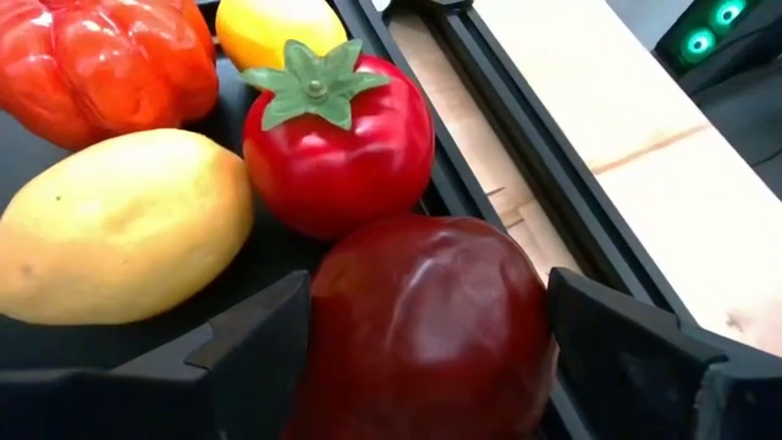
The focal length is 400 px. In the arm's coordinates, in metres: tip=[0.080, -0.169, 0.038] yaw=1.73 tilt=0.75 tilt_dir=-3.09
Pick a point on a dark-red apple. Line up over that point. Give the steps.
Dark-red apple: at (420, 324)
Where the gripper would land: (436, 288)
Error right in the image ~ -0.007 m
Error up in the image ~ -0.012 m
Image right, in the arm's axes = (cos(yaw), sin(yaw)) = (cos(1.73), sin(1.73)) = (-0.159, 0.987)
Image up, in the arm's axes = (-sin(yaw), cos(yaw)) = (-0.987, -0.159)
Move = error right * image right + error up * image up = -0.007 * (-0.159, 0.987) + (-0.012) * (-0.987, -0.159) = (0.013, -0.005) m
Target = tip + move = (0.080, -0.169) + (0.013, -0.005) = (0.093, -0.174) m
Distance to move = sqrt(0.013**2 + (-0.005)**2) = 0.014 m
Lined up already (within 0.02 m)? 0.014 < 0.02, so yes
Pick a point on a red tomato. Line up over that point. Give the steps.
Red tomato: at (336, 139)
Where the gripper would land: (436, 288)
Error right in the image ~ -0.030 m
Error up in the image ~ 0.045 m
Image right, in the arm's axes = (cos(yaw), sin(yaw)) = (cos(1.73), sin(1.73)) = (-0.159, 0.987)
Image up, in the arm's axes = (-sin(yaw), cos(yaw)) = (-0.987, -0.159)
Move = error right * image right + error up * image up = -0.030 * (-0.159, 0.987) + 0.045 * (-0.987, -0.159) = (-0.040, -0.037) m
Target = tip + move = (0.080, -0.169) + (-0.040, -0.037) = (0.040, -0.206) m
Distance to move = sqrt((-0.040)**2 + (-0.037)**2) = 0.054 m
Lined up already (within 0.02 m)? 0.054 >= 0.02, so no
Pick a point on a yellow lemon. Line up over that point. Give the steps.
Yellow lemon: at (116, 226)
Where the gripper would land: (436, 288)
Error right in the image ~ -0.094 m
Error up in the image ~ 0.018 m
Image right, in the arm's axes = (cos(yaw), sin(yaw)) = (cos(1.73), sin(1.73)) = (-0.159, 0.987)
Image up, in the arm's axes = (-sin(yaw), cos(yaw)) = (-0.987, -0.159)
Move = error right * image right + error up * image up = -0.094 * (-0.159, 0.987) + 0.018 * (-0.987, -0.159) = (-0.003, -0.096) m
Target = tip + move = (0.080, -0.169) + (-0.003, -0.096) = (0.077, -0.265) m
Distance to move = sqrt((-0.003)**2 + (-0.096)**2) = 0.096 m
Lined up already (within 0.02 m)? 0.096 >= 0.02, so no
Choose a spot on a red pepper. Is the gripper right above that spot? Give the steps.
Red pepper: at (105, 61)
Where the gripper would land: (436, 288)
Error right in the image ~ -0.114 m
Error up in the image ~ 0.080 m
Image right, in the arm's axes = (cos(yaw), sin(yaw)) = (cos(1.73), sin(1.73)) = (-0.159, 0.987)
Image up, in the arm's axes = (-sin(yaw), cos(yaw)) = (-0.987, -0.159)
Move = error right * image right + error up * image up = -0.114 * (-0.159, 0.987) + 0.080 * (-0.987, -0.159) = (-0.061, -0.125) m
Target = tip + move = (0.080, -0.169) + (-0.061, -0.125) = (0.019, -0.294) m
Distance to move = sqrt((-0.061)**2 + (-0.125)**2) = 0.139 m
Lined up (within 0.02 m)? 0.139 >= 0.02, so no
